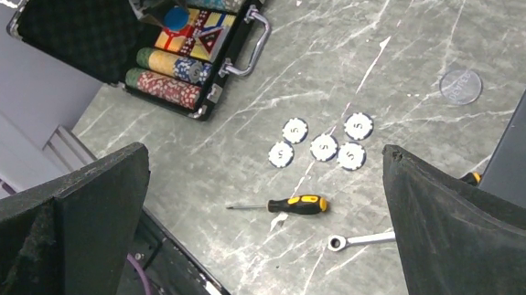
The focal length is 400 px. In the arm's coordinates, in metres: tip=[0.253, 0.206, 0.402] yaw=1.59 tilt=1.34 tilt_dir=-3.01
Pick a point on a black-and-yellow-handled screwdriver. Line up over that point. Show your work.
Black-and-yellow-handled screwdriver: pixel (307, 205)
Going straight down, the gripper lands at: (421, 245)
Gap right in the picture ≈ -0.132 m
Gap up in the picture ≈ 0.054 m
Picture right, in the arm's axes = (cos(yaw), sin(yaw)) = (cos(1.59), sin(1.59)) = (-0.019, 1.000)
Picture up, in the arm's axes = (-sin(yaw), cos(yaw)) = (-1.000, -0.019)
Move = gap right · picture right + gap up · picture up = -0.132 · (-0.019, 1.000) + 0.054 · (-1.000, -0.019) = (-0.051, -0.133) m
Goal = tip + move = (0.253, 0.206) + (-0.051, -0.133) = (0.202, 0.073) m
Distance to move = √((-0.051)² + (-0.133)²) = 0.142 m
Lined up already (within 0.02 m)? 0.142 ≥ 0.02, so no
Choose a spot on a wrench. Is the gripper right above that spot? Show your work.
Wrench: pixel (340, 243)
Going straight down, the gripper lands at: (421, 245)
Gap right in the picture ≈ -0.099 m
Gap up in the picture ≈ 0.007 m
Picture right, in the arm's axes = (cos(yaw), sin(yaw)) = (cos(1.59), sin(1.59)) = (-0.019, 1.000)
Picture up, in the arm's axes = (-sin(yaw), cos(yaw)) = (-1.000, -0.019)
Move = gap right · picture right + gap up · picture up = -0.099 · (-0.019, 1.000) + 0.007 · (-1.000, -0.019) = (-0.005, -0.099) m
Goal = tip + move = (0.253, 0.206) + (-0.005, -0.099) = (0.248, 0.107) m
Distance to move = √((-0.005)² + (-0.099)²) = 0.099 m
Lined up (within 0.02 m)? 0.099 ≥ 0.02, so no
